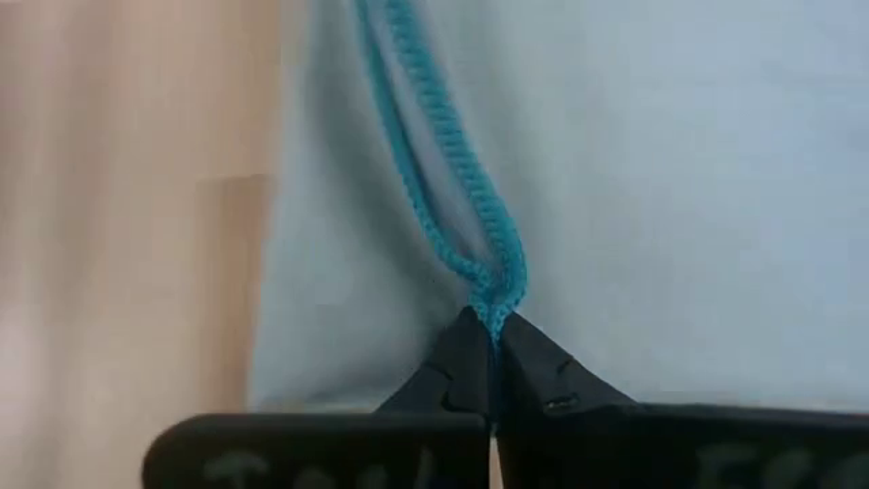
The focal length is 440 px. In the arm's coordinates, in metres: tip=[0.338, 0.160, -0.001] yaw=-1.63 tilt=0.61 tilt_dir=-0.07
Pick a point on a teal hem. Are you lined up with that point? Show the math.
Teal hem: at (492, 277)
Spot straight below the gripper: (473, 327)
Offset right in the picture ≈ 0.005 m
Offset up in the picture ≈ 0.013 m
Picture right, in the arm's axes = (cos(yaw), sin(yaw)) = (cos(-1.63), sin(-1.63)) = (-0.059, -0.998)
Picture up, in the arm's axes = (-sin(yaw), cos(yaw)) = (0.998, -0.059)
Move = offset right · picture right + offset up · picture up = 0.005 · (-0.059, -0.998) + 0.013 · (0.998, -0.059) = (0.013, -0.006) m
Target = tip + move = (0.338, 0.160) + (0.013, -0.006) = (0.351, 0.154) m
Distance to move = √(0.013² + (-0.006)²) = 0.014 m
Lined up (within 0.02 m)? 0.014 < 0.02, so yes
